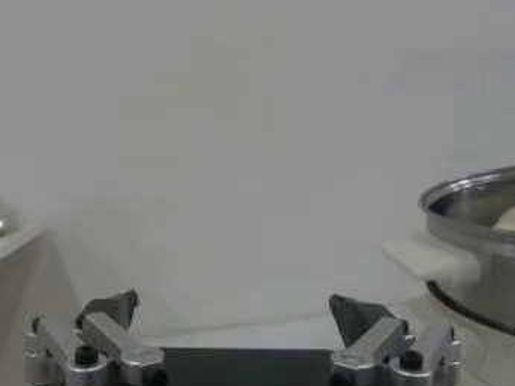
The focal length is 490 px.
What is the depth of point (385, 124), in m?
0.70
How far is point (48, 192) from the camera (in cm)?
74.9
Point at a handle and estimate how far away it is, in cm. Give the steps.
Location: (431, 261)
Opposite edges: (388, 242), (477, 279)
Size in the image = sqrt((477 - 388)**2 + (279 - 242)**2) = 96 px
Physical size ~ 8.0 cm
Distance = focal length * physical size / size in the image = 490 * 8.0 / 96 = 40.8 cm
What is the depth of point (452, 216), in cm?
48.3
